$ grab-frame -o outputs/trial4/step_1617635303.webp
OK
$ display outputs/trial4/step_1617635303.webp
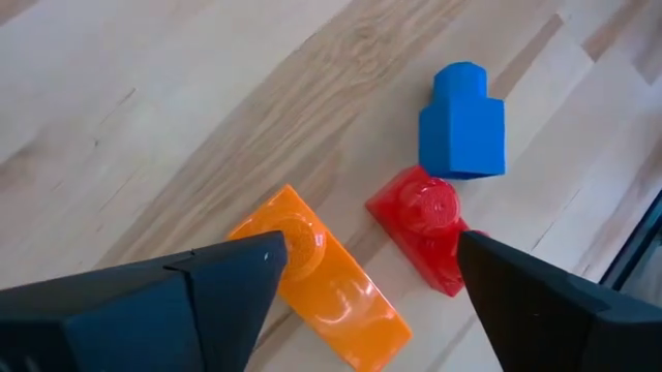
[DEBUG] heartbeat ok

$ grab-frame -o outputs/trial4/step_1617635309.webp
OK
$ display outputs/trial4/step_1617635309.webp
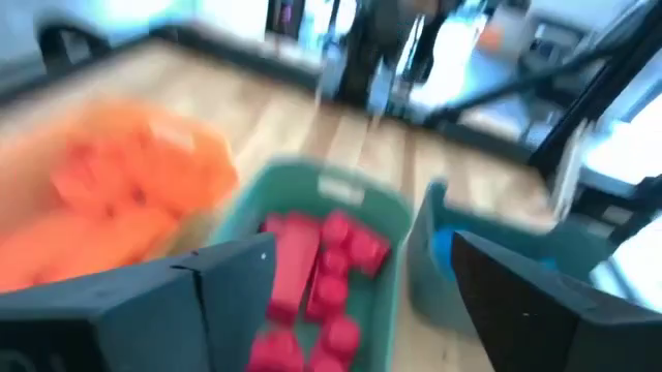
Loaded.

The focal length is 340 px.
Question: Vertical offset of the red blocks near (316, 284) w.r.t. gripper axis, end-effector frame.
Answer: Down by 11.8 cm.

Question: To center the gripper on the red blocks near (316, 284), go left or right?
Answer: Left.

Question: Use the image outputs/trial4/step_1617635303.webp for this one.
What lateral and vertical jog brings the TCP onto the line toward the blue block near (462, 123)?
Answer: Right by 5.0 cm and up by 3.1 cm.

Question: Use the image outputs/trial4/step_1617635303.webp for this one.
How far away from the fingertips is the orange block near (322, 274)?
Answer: 3.2 cm.

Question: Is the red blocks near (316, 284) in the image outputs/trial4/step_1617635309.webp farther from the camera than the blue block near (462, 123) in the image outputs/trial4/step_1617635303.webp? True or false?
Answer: True.

